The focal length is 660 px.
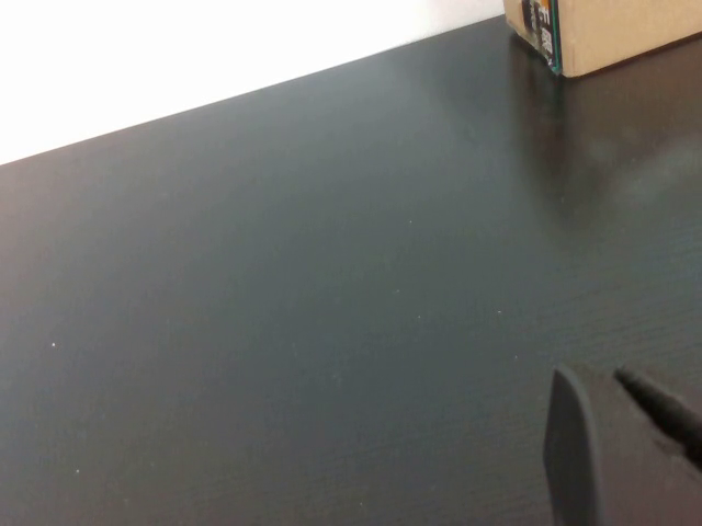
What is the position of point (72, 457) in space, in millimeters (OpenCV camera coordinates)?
(-135, 92, 330)

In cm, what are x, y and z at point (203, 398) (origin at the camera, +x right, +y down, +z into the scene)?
(-7.2, 6.4, 33.3)

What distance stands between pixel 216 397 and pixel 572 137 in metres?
0.252

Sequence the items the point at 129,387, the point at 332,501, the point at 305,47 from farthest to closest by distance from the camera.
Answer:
the point at 305,47
the point at 129,387
the point at 332,501

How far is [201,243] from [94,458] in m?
0.156

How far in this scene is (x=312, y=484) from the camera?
280mm

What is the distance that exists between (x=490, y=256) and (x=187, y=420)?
0.174 metres

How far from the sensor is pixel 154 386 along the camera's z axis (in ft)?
1.147

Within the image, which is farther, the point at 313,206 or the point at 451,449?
the point at 313,206

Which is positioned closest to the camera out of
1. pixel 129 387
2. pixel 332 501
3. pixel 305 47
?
pixel 332 501

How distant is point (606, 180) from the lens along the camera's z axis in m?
0.359

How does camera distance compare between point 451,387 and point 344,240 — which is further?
point 344,240

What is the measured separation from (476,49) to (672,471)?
18.83 inches

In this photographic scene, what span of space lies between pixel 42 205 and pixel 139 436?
29.6 centimetres

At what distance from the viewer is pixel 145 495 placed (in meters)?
0.301

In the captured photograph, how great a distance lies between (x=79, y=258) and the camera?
46.6cm

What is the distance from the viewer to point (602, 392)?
3.86 inches

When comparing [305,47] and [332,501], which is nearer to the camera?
[332,501]

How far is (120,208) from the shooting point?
19.71 inches

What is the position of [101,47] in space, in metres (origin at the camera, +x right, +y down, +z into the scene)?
(-0.202, -0.185, 0.550)

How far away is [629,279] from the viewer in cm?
30.7

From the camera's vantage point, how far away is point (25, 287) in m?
0.459

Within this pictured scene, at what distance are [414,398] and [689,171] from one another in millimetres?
188
